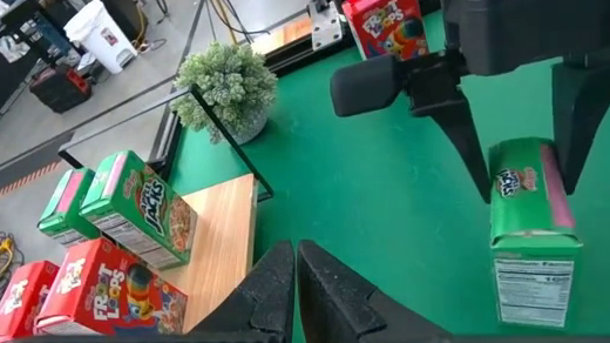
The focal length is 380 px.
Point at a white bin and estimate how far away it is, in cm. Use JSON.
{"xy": [90, 28], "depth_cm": 343.1}
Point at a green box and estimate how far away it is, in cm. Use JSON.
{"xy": [536, 246], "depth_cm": 19.1}
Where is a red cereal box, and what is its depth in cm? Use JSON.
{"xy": [11, 325], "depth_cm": 30.0}
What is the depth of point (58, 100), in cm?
374.1
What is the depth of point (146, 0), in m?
4.504
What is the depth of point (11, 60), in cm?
522.4
